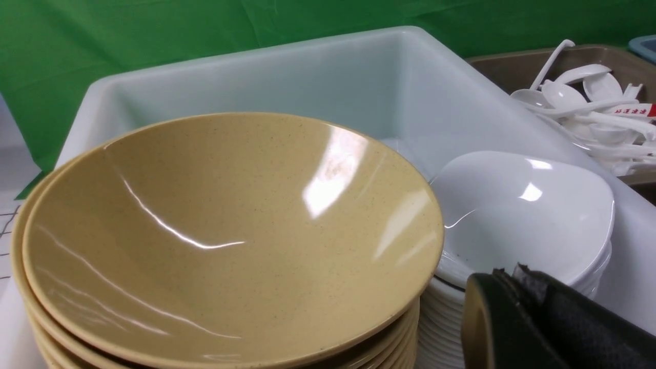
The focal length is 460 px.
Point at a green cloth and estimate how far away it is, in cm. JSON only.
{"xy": [74, 41], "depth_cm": 55.5}
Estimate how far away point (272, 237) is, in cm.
33.8
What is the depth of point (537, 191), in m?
0.33
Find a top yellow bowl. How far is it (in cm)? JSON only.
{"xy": [236, 234], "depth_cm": 33.9}
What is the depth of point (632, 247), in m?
0.28
